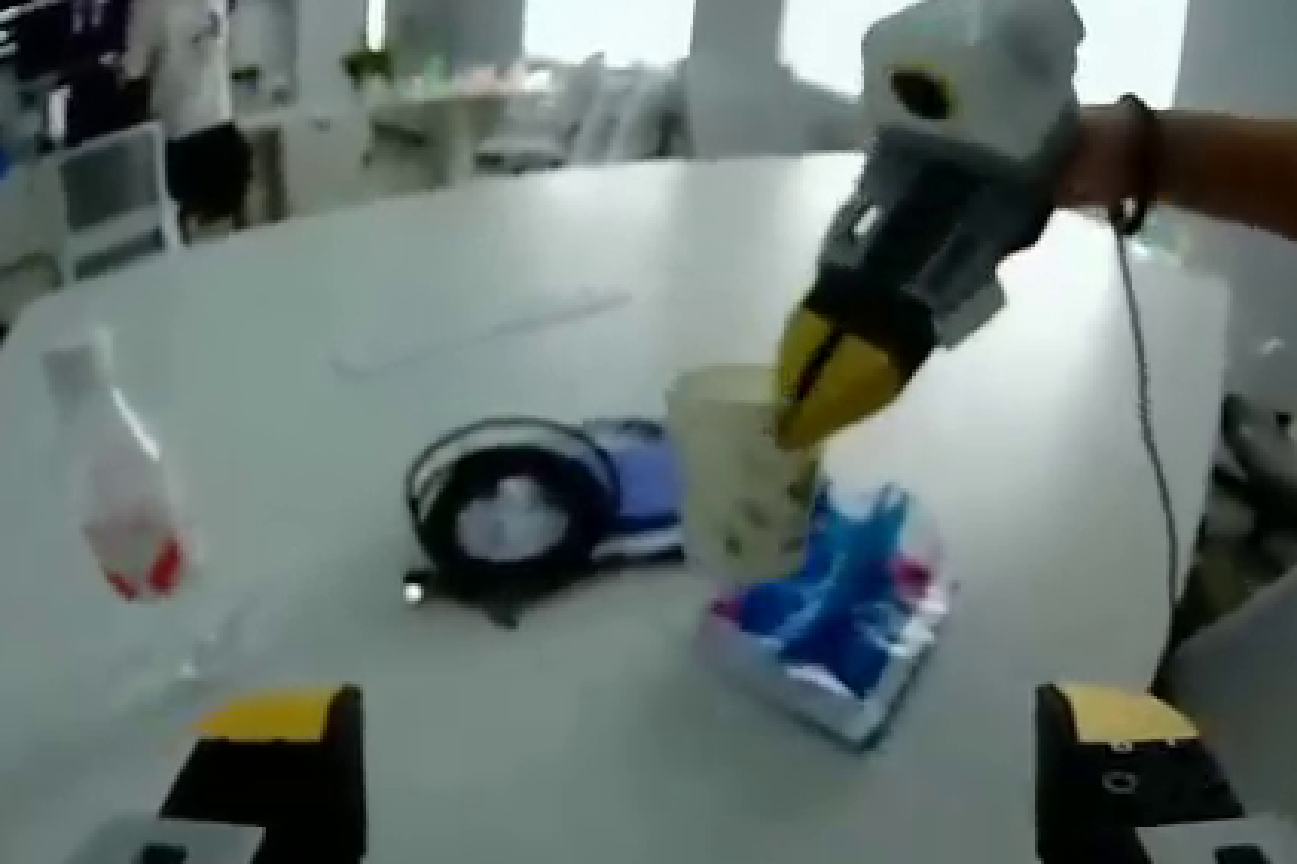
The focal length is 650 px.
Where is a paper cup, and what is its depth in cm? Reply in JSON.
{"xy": [746, 490], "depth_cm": 24.6}
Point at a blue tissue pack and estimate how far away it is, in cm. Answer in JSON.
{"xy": [828, 642], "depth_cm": 27.9}
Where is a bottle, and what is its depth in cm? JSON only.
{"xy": [141, 490], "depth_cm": 18.6}
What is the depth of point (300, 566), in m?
0.307
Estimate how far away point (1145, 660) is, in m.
0.294
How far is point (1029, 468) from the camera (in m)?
0.459
